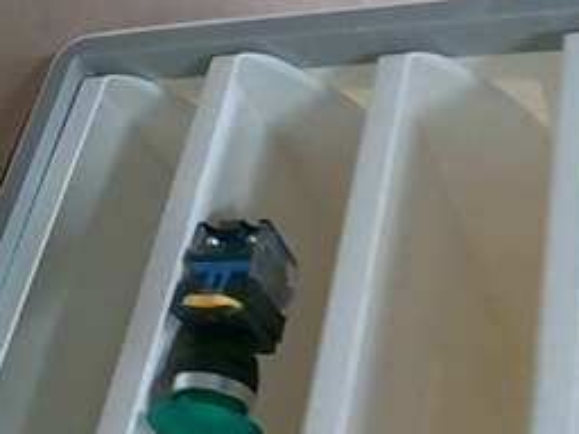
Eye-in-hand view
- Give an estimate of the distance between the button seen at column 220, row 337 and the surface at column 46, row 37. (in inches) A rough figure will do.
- 6 inches.
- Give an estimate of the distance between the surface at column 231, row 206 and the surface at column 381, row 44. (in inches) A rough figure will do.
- 3 inches.
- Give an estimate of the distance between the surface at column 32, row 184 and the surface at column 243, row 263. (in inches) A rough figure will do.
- 4 inches.
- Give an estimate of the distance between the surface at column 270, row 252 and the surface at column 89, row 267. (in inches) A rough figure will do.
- 3 inches.
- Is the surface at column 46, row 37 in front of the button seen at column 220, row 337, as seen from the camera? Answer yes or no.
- No.
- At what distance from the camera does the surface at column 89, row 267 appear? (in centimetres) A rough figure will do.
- 35 centimetres.
